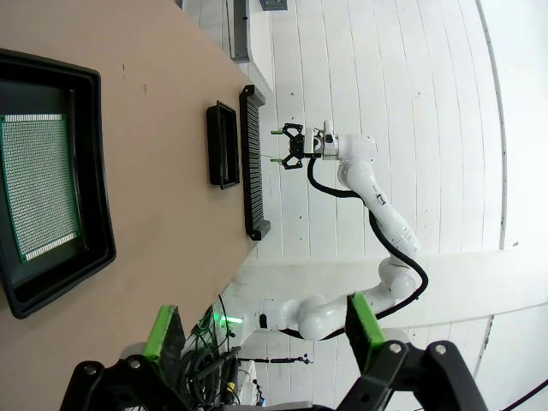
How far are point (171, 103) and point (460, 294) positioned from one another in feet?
7.438

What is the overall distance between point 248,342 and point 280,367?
337 millimetres

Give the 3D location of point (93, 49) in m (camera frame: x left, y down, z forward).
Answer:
(0.194, -0.174, 0.264)

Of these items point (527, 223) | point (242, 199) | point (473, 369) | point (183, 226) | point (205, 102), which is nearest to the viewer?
point (183, 226)

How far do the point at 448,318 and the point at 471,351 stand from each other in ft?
1.517

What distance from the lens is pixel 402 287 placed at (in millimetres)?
869

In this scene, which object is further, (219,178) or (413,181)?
(413,181)

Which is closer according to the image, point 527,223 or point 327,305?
point 327,305

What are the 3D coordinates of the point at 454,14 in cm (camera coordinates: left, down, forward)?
(-138.2, -148.3, 173.4)

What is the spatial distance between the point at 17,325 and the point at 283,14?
93.03 inches

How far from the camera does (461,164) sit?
1.870 metres

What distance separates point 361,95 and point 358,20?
585mm

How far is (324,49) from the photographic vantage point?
1.945 meters

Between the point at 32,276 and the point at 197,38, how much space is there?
53.6cm

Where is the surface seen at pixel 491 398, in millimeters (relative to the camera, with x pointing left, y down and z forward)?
(-2046, 1767, 1964)

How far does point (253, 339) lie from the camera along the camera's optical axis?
2.286m

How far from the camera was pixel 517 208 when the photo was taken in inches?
70.58

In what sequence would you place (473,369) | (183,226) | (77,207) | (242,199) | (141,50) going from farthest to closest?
(473,369) → (242,199) → (183,226) → (141,50) → (77,207)

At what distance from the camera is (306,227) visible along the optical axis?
6.876 feet

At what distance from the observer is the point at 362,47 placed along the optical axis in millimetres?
1900

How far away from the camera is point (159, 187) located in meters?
0.428

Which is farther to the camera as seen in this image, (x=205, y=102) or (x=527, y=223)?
(x=527, y=223)

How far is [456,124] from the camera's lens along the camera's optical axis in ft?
6.059
